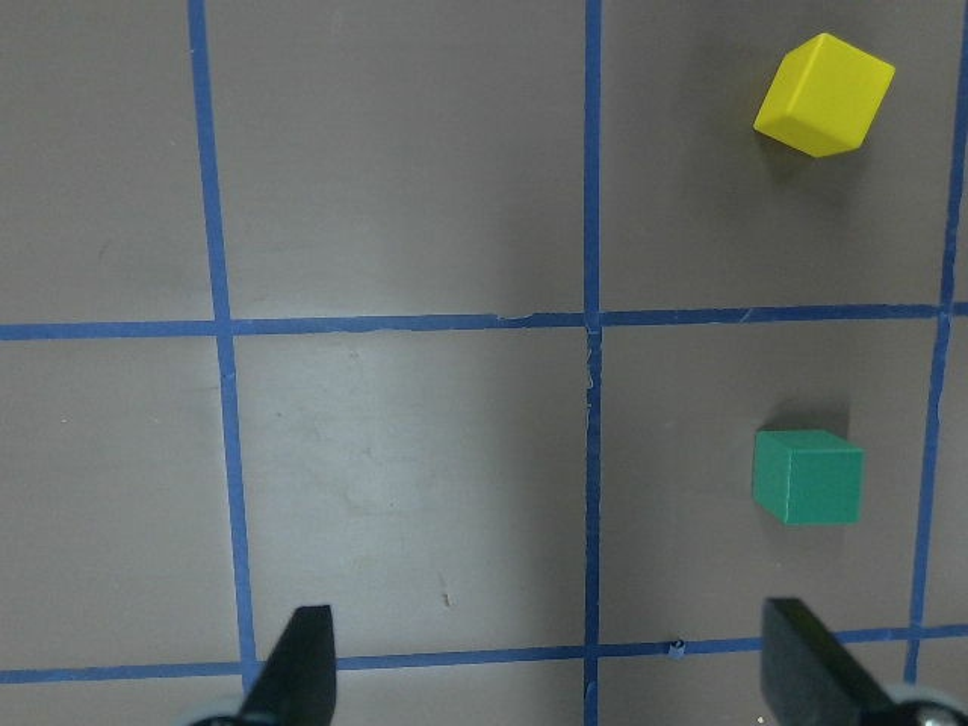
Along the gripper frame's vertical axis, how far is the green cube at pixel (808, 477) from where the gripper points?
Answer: It's 42 millimeters down.
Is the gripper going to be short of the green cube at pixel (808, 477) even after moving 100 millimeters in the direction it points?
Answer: yes
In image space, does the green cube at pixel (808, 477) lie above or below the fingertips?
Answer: In the image, the green cube at pixel (808, 477) is above the fingertips.
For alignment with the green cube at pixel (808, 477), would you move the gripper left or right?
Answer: Going by the photo, right.
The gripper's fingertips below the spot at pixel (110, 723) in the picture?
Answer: No.
